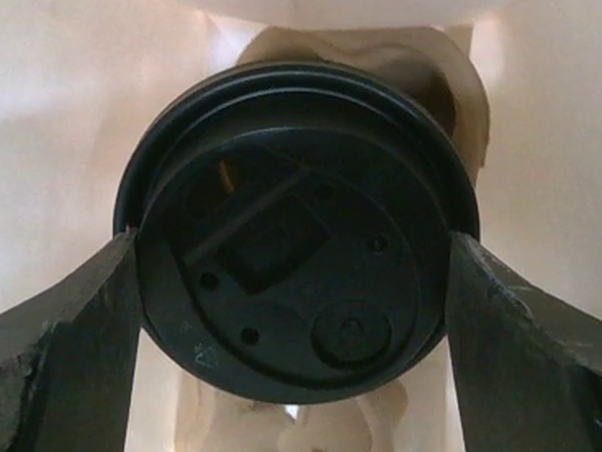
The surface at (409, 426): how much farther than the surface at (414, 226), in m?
0.129m
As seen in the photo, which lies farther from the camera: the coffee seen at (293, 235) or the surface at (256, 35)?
the surface at (256, 35)
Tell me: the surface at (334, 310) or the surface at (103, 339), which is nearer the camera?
the surface at (103, 339)
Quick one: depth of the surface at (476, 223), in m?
0.157m
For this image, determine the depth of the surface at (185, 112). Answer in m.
0.146m
